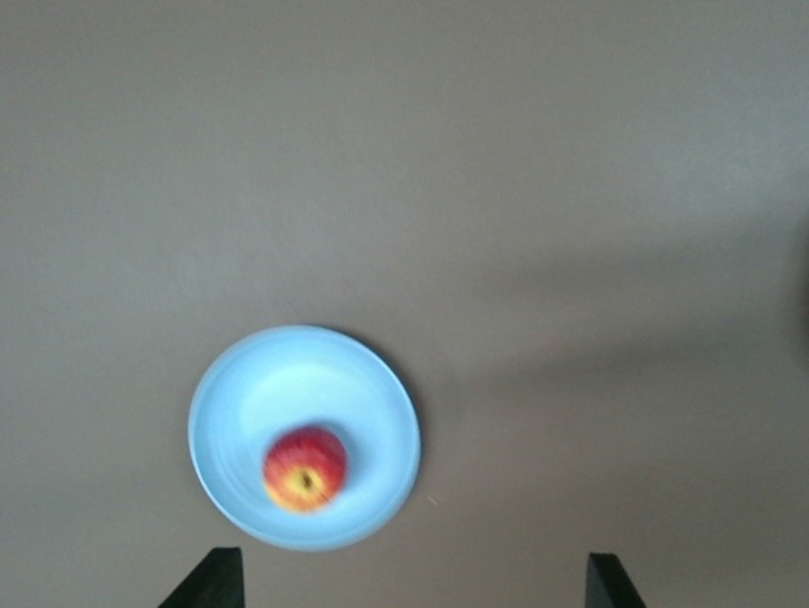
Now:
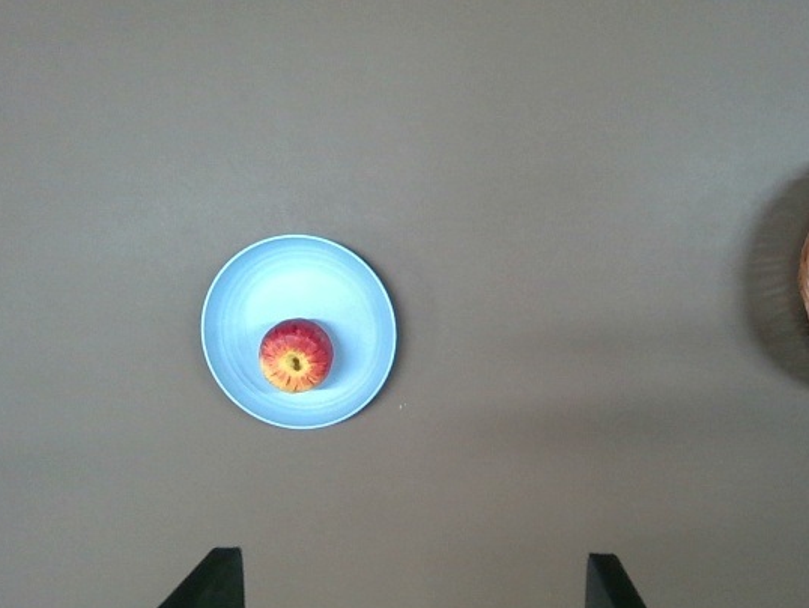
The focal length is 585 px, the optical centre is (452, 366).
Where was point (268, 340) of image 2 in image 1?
[270, 460]
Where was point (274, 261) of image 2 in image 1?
[263, 359]
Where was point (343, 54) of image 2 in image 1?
[308, 108]
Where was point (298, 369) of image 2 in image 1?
[308, 487]
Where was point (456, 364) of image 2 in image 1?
[489, 444]
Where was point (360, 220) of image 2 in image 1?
[355, 297]
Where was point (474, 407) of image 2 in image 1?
[516, 488]
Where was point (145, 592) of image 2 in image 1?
out of view
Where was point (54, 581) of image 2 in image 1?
out of view
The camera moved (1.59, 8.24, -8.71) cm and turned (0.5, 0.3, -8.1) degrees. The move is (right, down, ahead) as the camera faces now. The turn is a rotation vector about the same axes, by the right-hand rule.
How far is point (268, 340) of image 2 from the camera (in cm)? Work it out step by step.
Match in image 1: (270, 460)
Lens distortion: small
Corrected for the turn = (270, 460) rotated by (-0.5, -0.3, 8.1) degrees = (255, 438)
Disparity in y = 438 - 340 = 98 px
Pixels from centre = 438 - 366 = 72 px
Depth = (focal length * move down - pixels from centre * move ahead) / disparity = (585 * 8.24 - 72 * (-8.71)) / 98 = (4820.4 - (-627.12)) / 98 = 5447.52 / 98 = 55.6 cm
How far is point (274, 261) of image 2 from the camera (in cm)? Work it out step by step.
Match in image 1: (263, 359)
Lens distortion: small
Corrected for the turn = (263, 359) rotated by (-0.5, -0.3, 8.1) degrees = (262, 337)
Disparity in y = 337 - 261 = 76 px
Pixels from centre = 337 - 366 = -29 px
Depth = (focal length * move down - pixels from centre * move ahead) / disparity = (585 * 8.24 - (-29) * (-8.71)) / 76 = (4820.4 - 252.59) / 76 = 4567.81 / 76 = 60.1 cm
